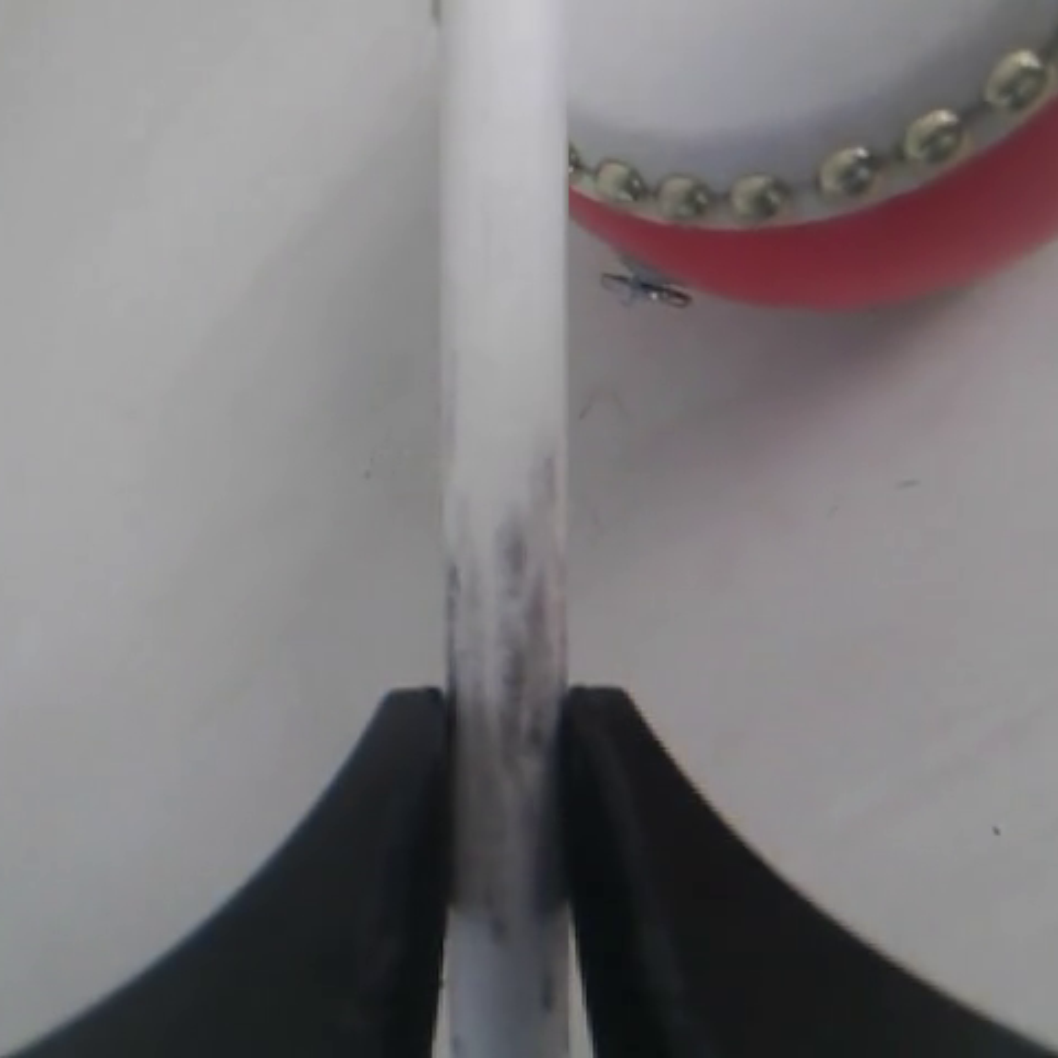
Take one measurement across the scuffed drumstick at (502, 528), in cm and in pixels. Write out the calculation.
Real size ≈ 1.2 cm
Edge pixels: (444, 529), (565, 528)
Size in pixels = √((565 - 444)² + (529 - 528)²) = 121 px
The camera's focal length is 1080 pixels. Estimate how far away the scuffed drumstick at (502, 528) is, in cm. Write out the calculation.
Depth = focal length · real size / size in pixels = 1080 · 1.2 / 121 = 10.7 cm
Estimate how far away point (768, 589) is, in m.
0.26
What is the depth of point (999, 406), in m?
0.23
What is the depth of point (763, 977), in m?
0.07
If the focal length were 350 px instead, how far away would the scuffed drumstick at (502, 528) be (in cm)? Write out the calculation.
Depth = focal length · real size / size in pixels = 350 · 1.2 / 121 = 3.5 cm
